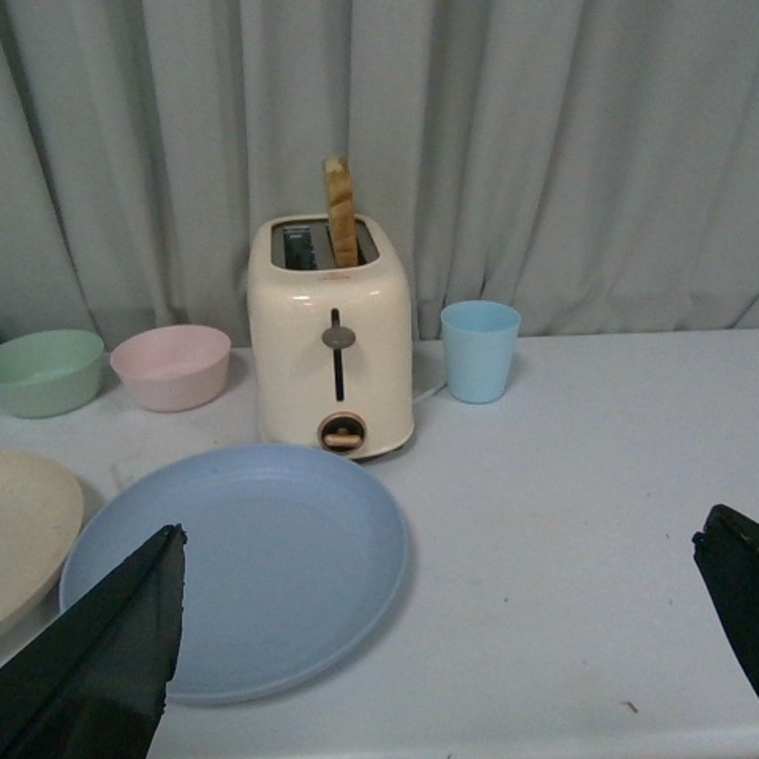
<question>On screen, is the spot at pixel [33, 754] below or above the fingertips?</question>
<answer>In the image, the spot at pixel [33, 754] is below the fingertips.</answer>
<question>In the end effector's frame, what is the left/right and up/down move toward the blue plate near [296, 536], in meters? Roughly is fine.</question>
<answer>You'd move 0.06 meters left and 0.26 meters down.</answer>
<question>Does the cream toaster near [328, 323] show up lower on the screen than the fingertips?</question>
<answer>No.</answer>
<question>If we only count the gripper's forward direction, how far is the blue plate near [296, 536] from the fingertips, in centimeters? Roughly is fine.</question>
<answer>The blue plate near [296, 536]: 28 centimeters.</answer>
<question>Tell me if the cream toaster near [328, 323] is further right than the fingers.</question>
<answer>No.</answer>
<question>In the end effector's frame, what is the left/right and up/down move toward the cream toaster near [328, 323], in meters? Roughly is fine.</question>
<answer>Go 0.04 meters left and 0.12 meters down.</answer>
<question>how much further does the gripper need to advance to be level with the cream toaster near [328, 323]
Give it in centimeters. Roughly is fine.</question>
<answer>Something like 35 centimeters.</answer>
